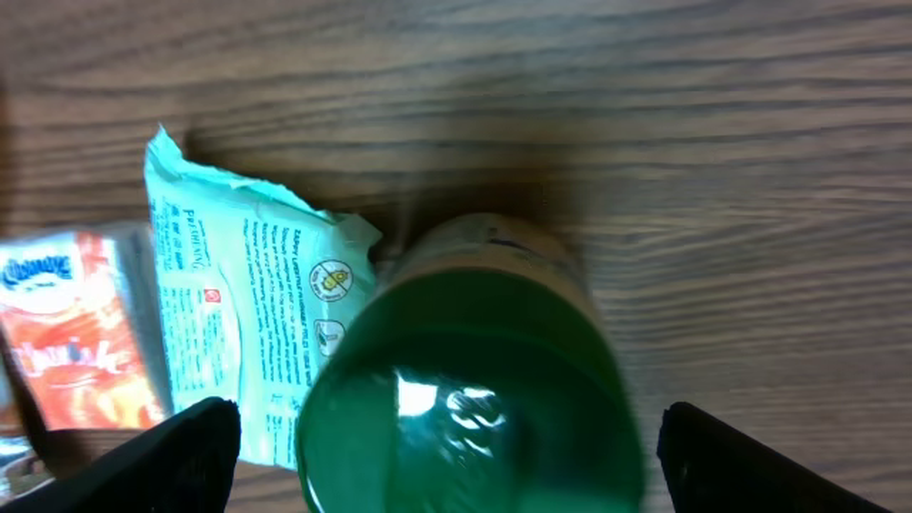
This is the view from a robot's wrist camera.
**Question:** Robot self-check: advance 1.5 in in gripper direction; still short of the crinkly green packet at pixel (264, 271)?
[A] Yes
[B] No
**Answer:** A

